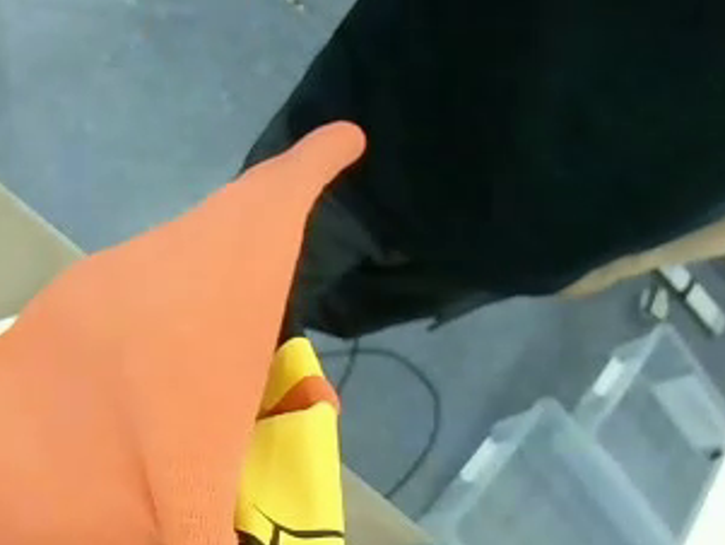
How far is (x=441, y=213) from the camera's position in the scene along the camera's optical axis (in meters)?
0.724

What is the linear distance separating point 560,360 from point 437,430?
1.193 feet

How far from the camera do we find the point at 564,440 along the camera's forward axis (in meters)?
1.703

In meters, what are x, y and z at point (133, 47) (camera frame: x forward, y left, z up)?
(1.667, 0.440, 0.456)

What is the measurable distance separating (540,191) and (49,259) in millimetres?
360

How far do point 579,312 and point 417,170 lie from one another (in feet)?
4.443

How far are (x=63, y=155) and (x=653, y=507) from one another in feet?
4.842

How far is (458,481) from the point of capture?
164.4cm

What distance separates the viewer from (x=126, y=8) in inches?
66.30

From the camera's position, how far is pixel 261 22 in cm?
181.1

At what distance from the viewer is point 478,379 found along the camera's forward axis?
1.801 metres

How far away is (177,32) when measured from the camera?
1718mm

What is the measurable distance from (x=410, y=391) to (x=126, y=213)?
0.650 meters

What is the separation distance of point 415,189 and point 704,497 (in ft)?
1.474

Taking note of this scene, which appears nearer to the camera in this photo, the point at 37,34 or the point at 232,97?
the point at 37,34

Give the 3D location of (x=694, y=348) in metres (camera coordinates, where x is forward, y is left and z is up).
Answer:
(2.120, -0.848, -0.170)

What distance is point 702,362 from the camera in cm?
211.9

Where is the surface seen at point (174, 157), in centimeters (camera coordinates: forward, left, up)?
(163.7, 35.2, 22.2)

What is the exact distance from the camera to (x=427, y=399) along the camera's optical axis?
1.740m
